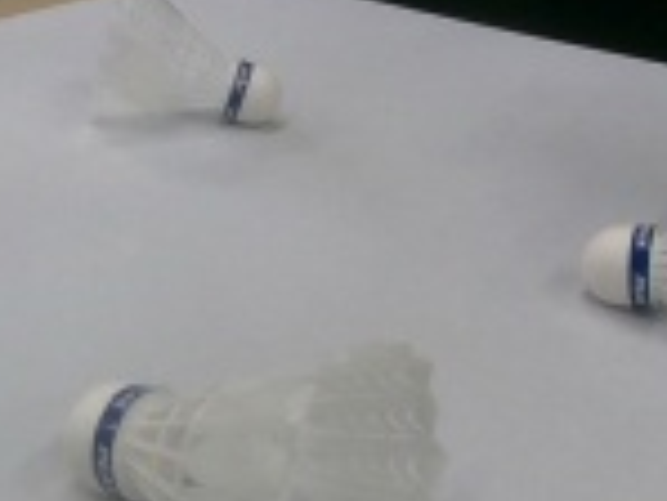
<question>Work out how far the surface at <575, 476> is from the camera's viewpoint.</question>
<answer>24.6 centimeters</answer>
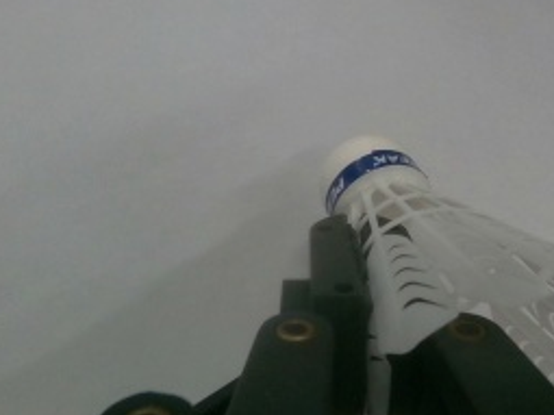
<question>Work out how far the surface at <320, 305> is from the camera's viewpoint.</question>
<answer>7.8 centimeters</answer>
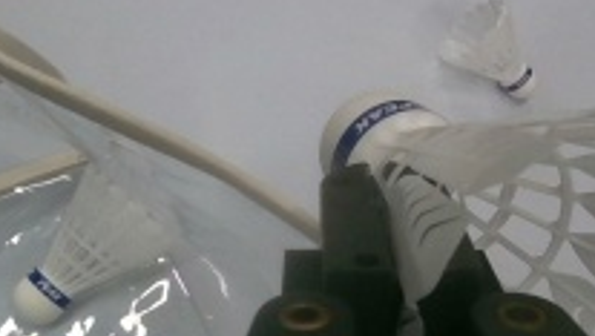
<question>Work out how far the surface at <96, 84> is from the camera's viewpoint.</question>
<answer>38.2 centimeters</answer>
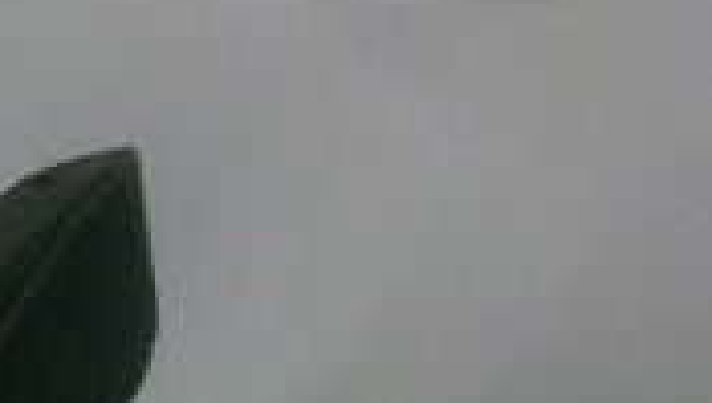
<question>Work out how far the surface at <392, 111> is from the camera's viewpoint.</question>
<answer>24.8 centimeters</answer>
